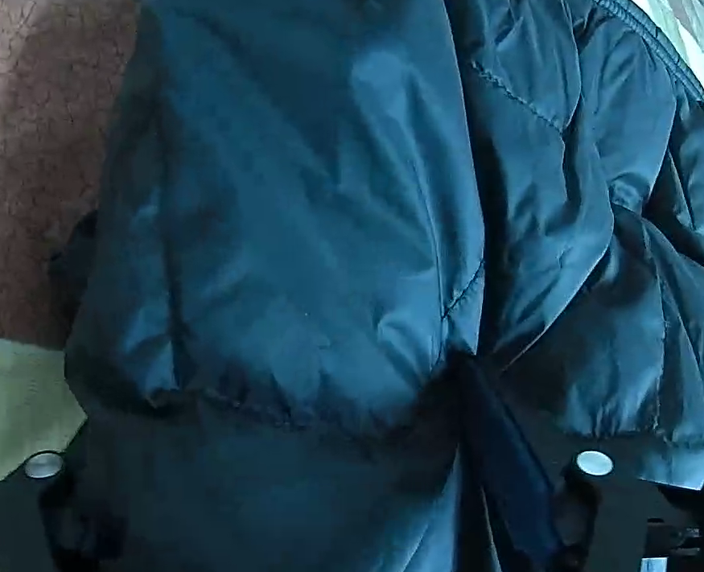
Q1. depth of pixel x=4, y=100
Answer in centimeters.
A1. About 9.0 centimeters.

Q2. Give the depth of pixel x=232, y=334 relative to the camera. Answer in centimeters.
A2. About 8.1 centimeters.

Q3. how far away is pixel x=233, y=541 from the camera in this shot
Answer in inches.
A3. About 2.7 inches.

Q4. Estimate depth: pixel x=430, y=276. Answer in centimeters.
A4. About 9.7 centimeters.

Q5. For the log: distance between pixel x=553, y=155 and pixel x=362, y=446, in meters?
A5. About 0.091 meters.

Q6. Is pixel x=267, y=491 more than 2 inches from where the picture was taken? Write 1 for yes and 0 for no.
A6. 1

